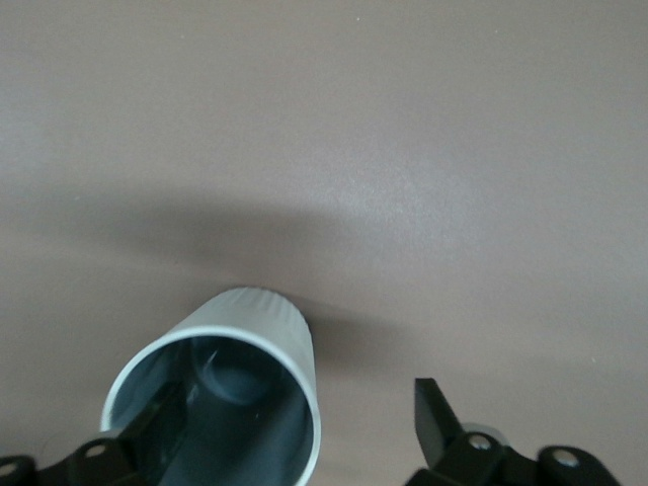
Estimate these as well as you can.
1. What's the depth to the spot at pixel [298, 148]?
around 8.8 in
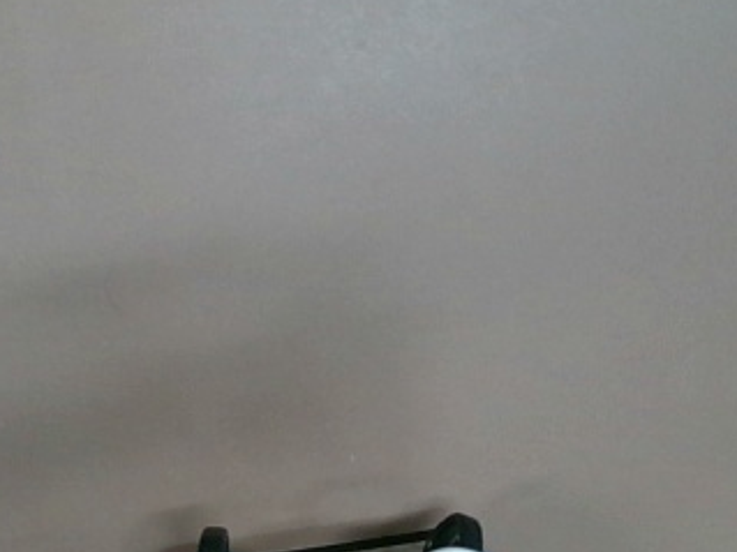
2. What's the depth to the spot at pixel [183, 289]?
around 23.9 in
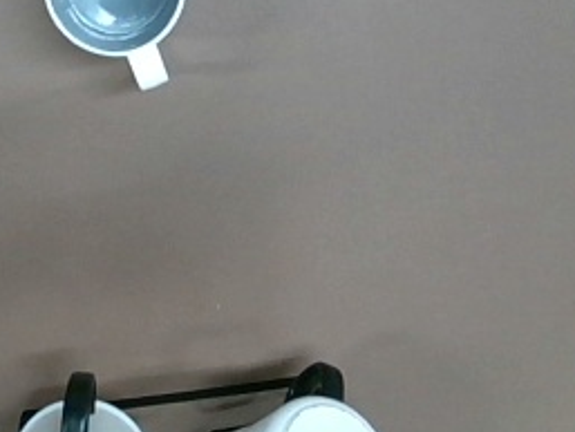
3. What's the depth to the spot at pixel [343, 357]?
around 26.1 in
